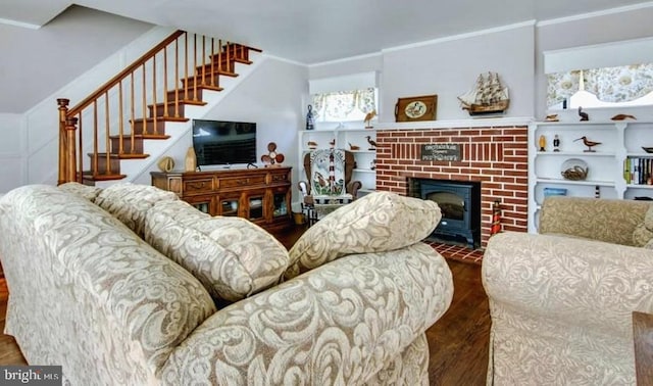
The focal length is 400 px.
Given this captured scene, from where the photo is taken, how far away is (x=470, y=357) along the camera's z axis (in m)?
2.00

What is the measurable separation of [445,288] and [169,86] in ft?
16.1

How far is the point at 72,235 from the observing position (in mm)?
956

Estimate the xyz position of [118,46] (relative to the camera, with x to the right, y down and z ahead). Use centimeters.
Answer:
(-237, -167, 454)

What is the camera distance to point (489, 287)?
1.50 metres

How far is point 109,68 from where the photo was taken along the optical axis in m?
4.51

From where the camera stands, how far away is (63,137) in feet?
11.4

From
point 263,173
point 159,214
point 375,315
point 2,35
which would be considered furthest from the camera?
point 263,173

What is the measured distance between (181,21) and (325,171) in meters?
2.33

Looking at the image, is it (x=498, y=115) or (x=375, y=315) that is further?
(x=498, y=115)

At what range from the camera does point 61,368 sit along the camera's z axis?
4.25 feet

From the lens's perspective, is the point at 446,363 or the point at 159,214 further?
the point at 446,363

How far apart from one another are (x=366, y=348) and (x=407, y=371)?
1.41 ft

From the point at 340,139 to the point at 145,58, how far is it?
8.67ft

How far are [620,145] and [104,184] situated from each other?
188 inches

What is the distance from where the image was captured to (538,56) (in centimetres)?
400

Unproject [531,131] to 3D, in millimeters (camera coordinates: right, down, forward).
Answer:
(2021, -610, 3926)

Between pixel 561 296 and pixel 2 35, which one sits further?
pixel 2 35

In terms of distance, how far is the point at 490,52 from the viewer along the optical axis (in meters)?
4.21

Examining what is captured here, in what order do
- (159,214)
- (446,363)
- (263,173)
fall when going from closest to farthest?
(159,214)
(446,363)
(263,173)

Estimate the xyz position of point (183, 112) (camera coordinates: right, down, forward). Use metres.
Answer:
(-1.65, -0.92, 4.57)

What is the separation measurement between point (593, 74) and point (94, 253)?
4.38 meters

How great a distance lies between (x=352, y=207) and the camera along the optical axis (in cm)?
119
